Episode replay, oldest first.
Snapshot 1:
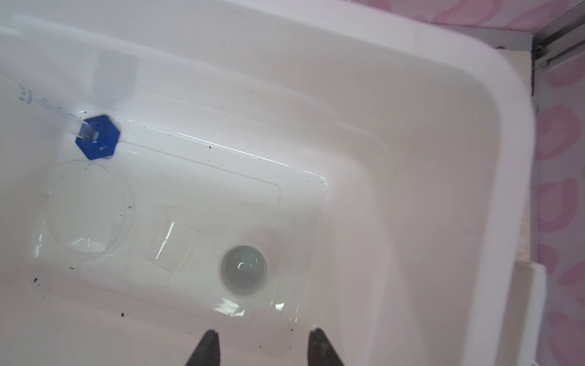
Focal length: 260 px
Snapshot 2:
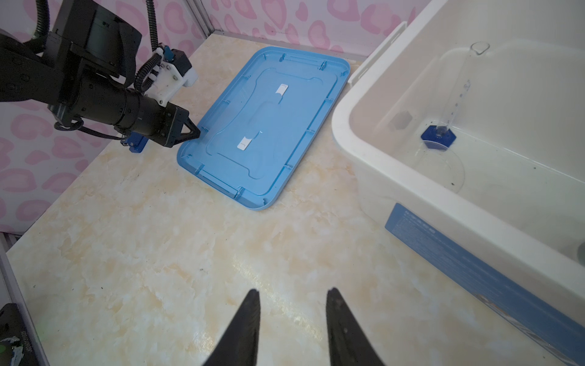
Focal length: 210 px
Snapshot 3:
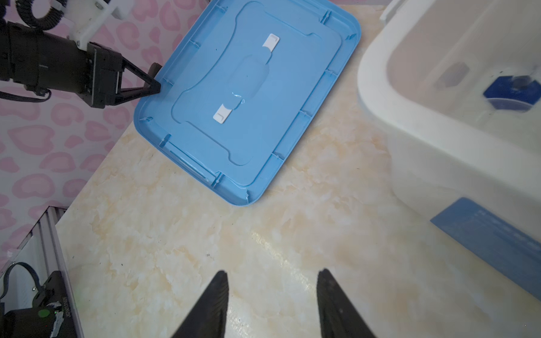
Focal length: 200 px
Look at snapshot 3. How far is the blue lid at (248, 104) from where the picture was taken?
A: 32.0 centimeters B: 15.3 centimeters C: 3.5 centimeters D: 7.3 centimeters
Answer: A: 32.0 centimeters
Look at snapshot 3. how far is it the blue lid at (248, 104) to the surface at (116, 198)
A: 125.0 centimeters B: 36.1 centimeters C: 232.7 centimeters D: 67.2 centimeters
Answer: B: 36.1 centimeters
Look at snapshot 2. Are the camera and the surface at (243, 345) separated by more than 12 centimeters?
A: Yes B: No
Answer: B: No
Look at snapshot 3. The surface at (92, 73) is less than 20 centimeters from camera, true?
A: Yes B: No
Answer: B: No
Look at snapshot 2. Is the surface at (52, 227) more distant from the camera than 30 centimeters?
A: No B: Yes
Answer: B: Yes
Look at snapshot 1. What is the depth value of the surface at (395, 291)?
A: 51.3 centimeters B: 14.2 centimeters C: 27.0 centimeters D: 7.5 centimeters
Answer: B: 14.2 centimeters
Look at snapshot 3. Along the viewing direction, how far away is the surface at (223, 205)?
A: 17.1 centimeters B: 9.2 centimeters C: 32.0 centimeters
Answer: C: 32.0 centimeters
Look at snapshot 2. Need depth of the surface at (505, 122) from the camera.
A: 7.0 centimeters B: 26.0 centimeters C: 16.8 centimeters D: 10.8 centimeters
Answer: B: 26.0 centimeters
